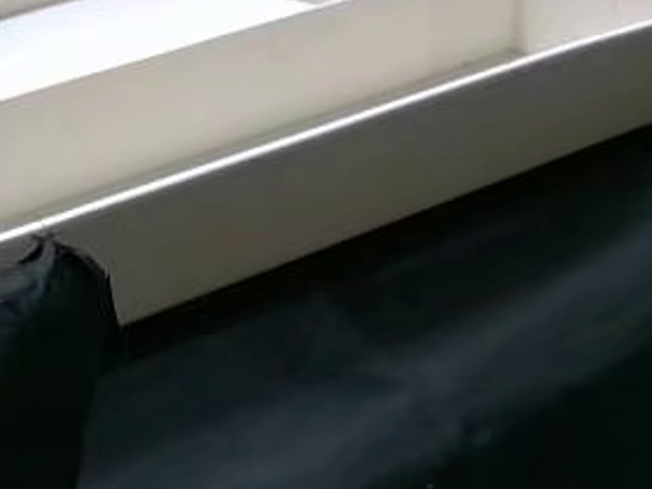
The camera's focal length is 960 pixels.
the spot at (x=594, y=24) distance from viewpoint: 0.234m
measured distance the spot at (x=625, y=331) to the spot at (x=248, y=62): 0.097m
dist the spot at (x=361, y=76) to the spot at (x=92, y=359): 0.136m
distance from camera to the spot at (x=639, y=94): 0.228m
